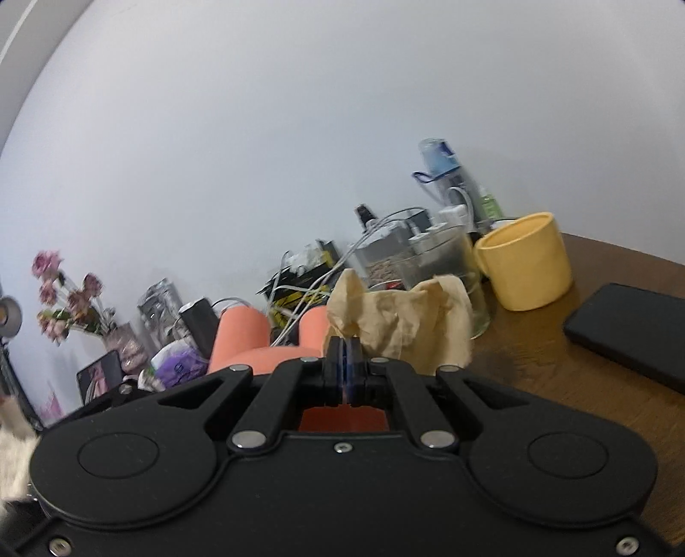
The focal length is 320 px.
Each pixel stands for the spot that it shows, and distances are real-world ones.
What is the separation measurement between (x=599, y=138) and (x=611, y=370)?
2.241 ft

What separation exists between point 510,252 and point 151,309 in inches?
40.05

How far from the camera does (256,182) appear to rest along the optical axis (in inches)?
29.37

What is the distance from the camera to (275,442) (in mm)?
56

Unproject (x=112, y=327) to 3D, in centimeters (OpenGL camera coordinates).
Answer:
(-77.9, -16.5, -84.7)

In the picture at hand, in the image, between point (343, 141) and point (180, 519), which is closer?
point (180, 519)

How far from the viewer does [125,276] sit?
917 millimetres

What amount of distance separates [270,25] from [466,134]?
1.872 feet

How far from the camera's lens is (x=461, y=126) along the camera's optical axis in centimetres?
61.0

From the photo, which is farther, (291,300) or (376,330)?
(291,300)

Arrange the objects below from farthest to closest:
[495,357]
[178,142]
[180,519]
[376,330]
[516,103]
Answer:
[178,142], [516,103], [495,357], [376,330], [180,519]

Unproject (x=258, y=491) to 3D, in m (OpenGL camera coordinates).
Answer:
(-0.015, -0.036, -0.044)

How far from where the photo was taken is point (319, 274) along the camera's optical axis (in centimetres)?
68.4

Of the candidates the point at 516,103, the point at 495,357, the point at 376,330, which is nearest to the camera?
the point at 376,330

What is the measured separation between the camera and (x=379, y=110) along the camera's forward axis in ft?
2.10

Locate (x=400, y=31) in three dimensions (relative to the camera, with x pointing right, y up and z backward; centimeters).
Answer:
(12.4, 56.7, -57.2)

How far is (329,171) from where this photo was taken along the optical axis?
70.3 centimetres

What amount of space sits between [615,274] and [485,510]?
1.051ft

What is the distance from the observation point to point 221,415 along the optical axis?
0.217 ft

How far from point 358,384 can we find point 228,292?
0.82 m

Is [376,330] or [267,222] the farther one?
[267,222]

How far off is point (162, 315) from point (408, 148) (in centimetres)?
85.8

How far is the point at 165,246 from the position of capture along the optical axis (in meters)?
0.85
